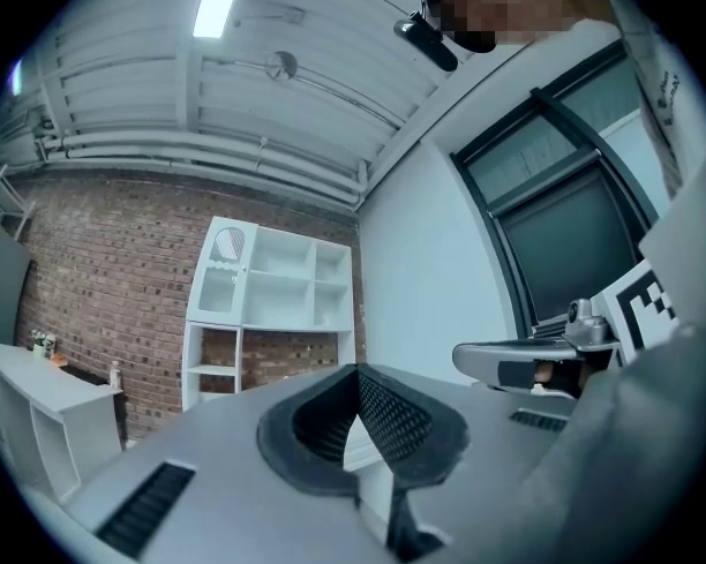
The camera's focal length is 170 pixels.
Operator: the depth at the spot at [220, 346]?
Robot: about 0.925 m
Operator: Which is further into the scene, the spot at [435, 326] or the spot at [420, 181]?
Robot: the spot at [420, 181]
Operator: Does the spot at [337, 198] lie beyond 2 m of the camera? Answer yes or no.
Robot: no
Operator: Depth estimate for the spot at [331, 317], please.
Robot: about 1.114 m
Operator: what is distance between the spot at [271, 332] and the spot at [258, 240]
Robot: about 0.662 m
